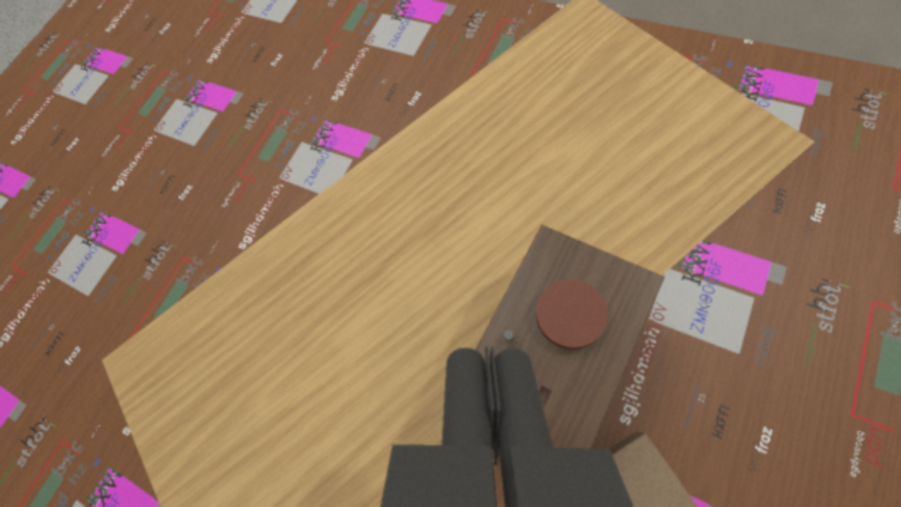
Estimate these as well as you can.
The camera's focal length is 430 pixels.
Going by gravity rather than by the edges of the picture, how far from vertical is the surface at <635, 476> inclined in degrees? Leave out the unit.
90

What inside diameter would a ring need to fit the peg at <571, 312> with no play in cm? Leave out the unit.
3

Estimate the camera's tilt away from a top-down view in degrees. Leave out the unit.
22

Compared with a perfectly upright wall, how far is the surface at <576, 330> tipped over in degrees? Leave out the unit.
90

